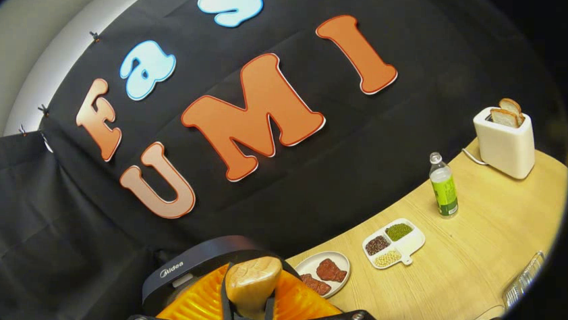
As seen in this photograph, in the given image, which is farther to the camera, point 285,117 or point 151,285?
point 285,117

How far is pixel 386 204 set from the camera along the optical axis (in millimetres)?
726

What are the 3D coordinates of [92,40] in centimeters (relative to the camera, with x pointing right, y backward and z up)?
(-83.0, -54.0, 66.1)

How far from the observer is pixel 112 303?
43.1 cm

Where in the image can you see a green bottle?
(444, 194)

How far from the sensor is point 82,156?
2.281 feet

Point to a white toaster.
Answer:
(506, 140)

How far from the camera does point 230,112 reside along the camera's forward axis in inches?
25.16

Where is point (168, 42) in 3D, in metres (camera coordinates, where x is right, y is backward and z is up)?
(-0.379, -0.579, 0.483)

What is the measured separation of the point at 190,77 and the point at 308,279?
2.700 feet

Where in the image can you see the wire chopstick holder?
[523,285]

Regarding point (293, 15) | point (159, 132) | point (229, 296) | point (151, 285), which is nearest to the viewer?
point (229, 296)

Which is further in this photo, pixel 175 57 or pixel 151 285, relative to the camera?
pixel 175 57

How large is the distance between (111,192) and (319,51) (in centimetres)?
107.1

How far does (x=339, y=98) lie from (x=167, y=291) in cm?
67.0

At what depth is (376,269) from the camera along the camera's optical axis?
0.484 meters

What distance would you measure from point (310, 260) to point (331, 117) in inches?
21.00

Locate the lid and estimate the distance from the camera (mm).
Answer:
(189, 268), 182 mm

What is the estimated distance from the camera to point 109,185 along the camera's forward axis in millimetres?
746

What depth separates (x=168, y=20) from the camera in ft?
1.820

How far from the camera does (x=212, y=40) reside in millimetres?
582

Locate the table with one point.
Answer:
(459, 271)
